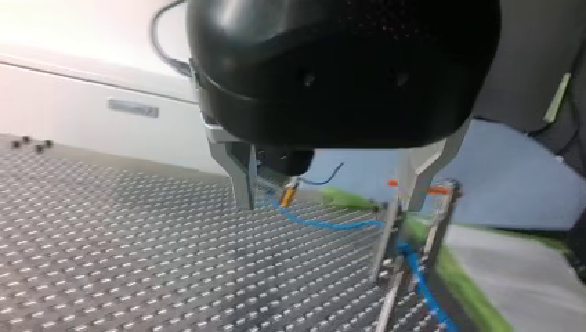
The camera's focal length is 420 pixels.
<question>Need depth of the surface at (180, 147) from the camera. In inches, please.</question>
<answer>It's 43.1 in away.</answer>
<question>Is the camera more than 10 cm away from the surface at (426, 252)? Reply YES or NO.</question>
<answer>YES.</answer>
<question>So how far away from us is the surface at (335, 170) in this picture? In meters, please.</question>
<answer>It's about 0.796 m away.</answer>
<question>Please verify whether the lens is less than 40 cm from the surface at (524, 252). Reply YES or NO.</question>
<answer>NO.</answer>
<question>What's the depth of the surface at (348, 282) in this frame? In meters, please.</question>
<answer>It's roughly 0.430 m from the lens.</answer>
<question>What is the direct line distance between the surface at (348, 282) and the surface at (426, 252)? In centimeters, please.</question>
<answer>They're about 22.1 cm apart.</answer>
